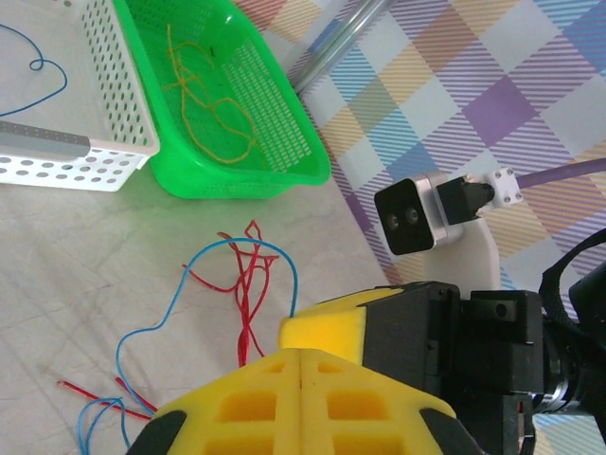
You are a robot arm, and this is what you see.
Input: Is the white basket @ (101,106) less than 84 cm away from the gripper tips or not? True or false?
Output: True
